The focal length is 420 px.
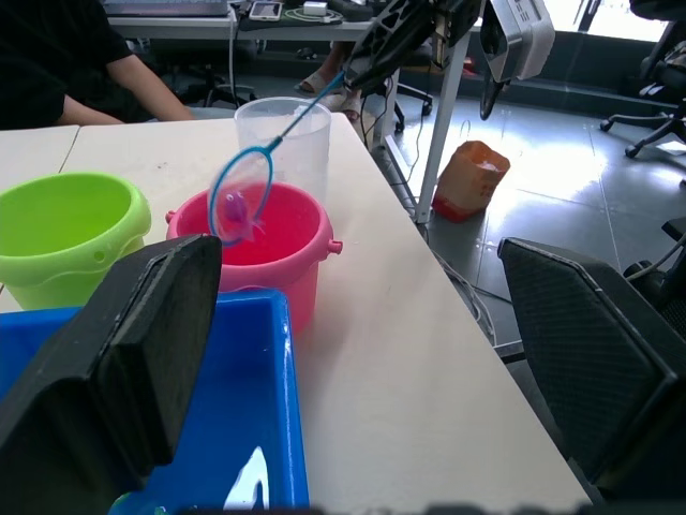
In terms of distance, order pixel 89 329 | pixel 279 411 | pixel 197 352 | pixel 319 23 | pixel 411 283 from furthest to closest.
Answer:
1. pixel 319 23
2. pixel 411 283
3. pixel 279 411
4. pixel 197 352
5. pixel 89 329

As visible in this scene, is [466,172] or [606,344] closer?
[606,344]

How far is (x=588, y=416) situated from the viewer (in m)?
0.068

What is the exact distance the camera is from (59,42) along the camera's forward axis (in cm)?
94.3

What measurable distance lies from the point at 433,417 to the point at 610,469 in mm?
203

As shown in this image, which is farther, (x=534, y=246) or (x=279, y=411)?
(x=279, y=411)

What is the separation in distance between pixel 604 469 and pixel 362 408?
8.11 inches

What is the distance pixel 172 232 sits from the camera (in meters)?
0.257

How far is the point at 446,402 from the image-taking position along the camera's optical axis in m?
0.266

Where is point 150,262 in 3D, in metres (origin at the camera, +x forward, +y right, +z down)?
(0.071, -0.032, 0.001)

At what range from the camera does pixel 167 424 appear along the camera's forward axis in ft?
0.220

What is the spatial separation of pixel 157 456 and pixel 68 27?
1.195 metres

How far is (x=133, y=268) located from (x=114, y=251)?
0.218m

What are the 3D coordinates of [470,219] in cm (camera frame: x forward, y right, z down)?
(157.8, 48.2, -14.4)

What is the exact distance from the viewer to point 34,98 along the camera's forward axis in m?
0.835

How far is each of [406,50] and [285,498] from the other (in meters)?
0.304

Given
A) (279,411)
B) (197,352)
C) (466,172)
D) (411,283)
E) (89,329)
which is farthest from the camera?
(466,172)

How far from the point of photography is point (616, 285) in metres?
0.069

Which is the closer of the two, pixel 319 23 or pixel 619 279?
pixel 619 279

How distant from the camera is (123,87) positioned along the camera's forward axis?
1085 millimetres

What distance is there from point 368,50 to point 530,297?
11.88 inches

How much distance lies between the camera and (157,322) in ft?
0.204

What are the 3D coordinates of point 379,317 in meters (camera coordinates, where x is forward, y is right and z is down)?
(0.324, 0.029, 0.046)
